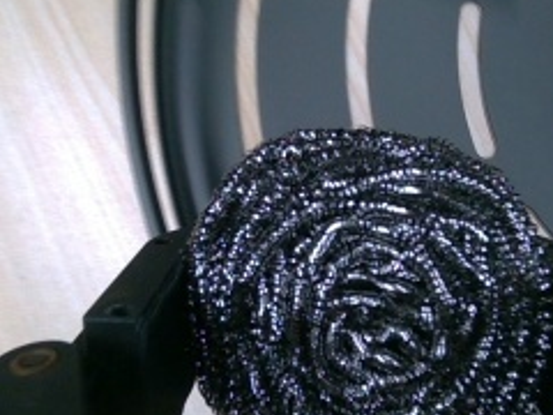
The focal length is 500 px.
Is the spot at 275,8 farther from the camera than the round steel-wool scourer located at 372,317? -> Yes
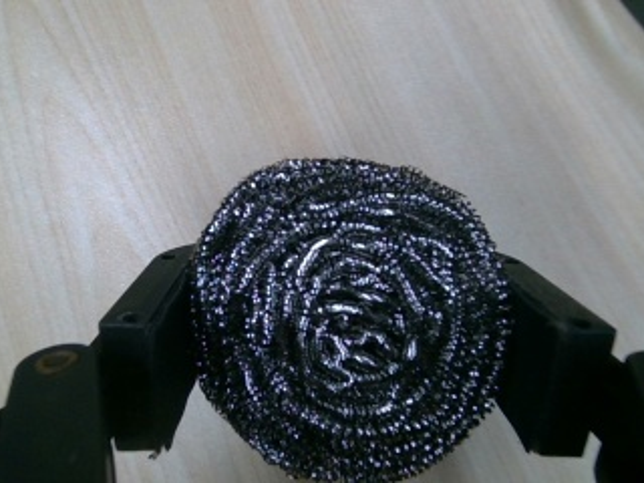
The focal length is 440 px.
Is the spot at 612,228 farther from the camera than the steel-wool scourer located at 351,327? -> Yes
